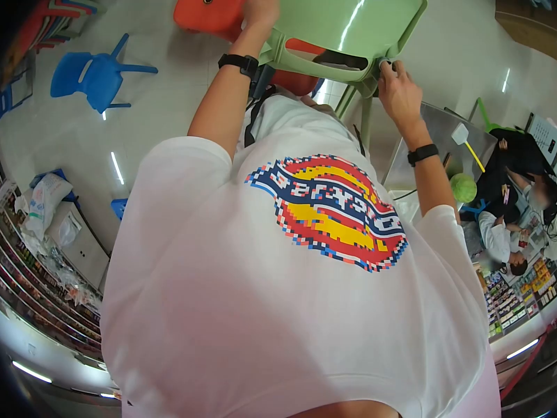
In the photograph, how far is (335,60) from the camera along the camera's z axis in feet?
1.496

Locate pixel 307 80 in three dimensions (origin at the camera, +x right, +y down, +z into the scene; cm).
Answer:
(9.6, -45.1, 65.2)

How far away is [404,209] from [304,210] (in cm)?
109.4

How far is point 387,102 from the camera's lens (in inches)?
14.52

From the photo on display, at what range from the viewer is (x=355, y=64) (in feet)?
1.424

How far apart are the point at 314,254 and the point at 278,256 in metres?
0.033

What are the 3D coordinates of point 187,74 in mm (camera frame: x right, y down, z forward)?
(-579, -818, 1037)

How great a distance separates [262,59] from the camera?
1.313 feet

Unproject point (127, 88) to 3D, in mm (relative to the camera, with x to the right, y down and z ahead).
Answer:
(-1148, -872, 1098)

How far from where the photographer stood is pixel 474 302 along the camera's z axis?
16.5 centimetres

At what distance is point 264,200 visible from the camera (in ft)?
0.729

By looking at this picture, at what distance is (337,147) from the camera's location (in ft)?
1.094

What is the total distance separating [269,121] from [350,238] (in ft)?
1.045

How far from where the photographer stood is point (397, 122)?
1.220ft

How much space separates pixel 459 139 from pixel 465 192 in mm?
296

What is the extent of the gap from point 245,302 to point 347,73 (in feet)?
1.536

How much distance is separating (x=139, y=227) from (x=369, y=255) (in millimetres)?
247

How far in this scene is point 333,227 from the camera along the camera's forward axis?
21.4 centimetres
